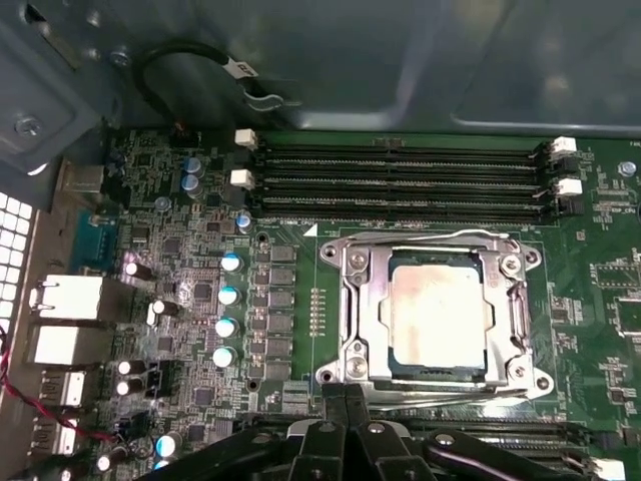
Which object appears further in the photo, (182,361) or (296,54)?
(182,361)

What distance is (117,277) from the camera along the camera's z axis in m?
0.184

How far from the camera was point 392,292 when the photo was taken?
175 millimetres

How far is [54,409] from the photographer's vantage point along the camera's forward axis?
15.7 cm

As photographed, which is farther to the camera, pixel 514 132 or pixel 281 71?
pixel 514 132

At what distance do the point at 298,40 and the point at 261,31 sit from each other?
14 millimetres

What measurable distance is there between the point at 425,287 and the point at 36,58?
0.161 m

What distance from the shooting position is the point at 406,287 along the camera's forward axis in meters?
0.175

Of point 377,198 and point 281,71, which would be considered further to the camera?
point 377,198

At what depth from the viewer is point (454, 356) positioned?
0.549 ft

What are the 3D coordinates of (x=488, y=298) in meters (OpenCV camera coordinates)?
(0.074, 0.023, 0.174)

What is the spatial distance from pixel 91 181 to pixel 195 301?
6.8 cm

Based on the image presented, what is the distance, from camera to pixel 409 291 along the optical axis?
174 millimetres

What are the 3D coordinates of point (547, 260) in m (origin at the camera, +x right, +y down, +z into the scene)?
(0.107, 0.007, 0.185)

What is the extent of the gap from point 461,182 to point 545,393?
10.1 centimetres

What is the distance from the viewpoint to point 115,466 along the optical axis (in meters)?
0.165

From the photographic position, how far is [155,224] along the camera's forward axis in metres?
0.190

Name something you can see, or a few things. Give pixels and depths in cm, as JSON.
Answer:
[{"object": "cpu", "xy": [441, 313], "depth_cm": 17.1}]
